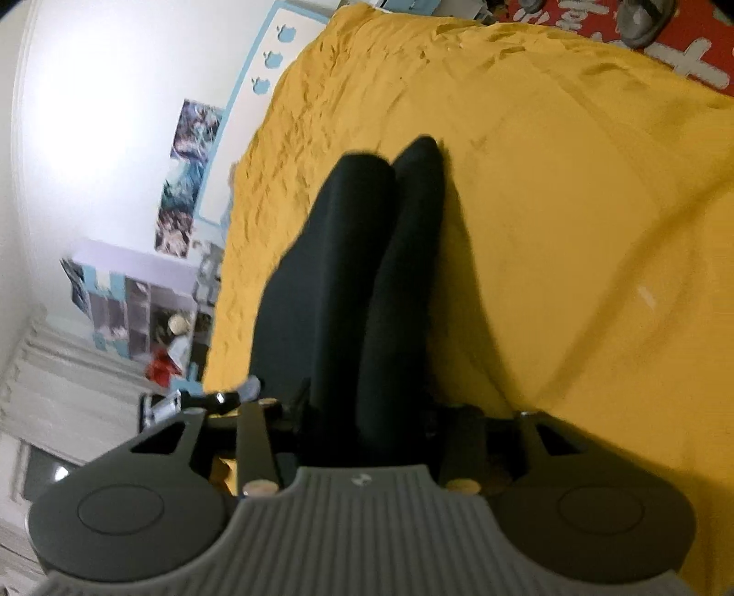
- How far is point (x=183, y=239) from me, looking through this camera, in m?
= 2.21
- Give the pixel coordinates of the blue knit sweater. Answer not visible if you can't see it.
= not visible
- By how much does the camera's distance to point (x=214, y=268) exceed its distance to the black pants @ (x=349, y=283), in m? Answer not visible if you can't see it.
= 1.98
- Find the bed cover. Give the pixel, then the depth in m. Answer not visible if you can't see it.
= (x=572, y=237), 0.10 m
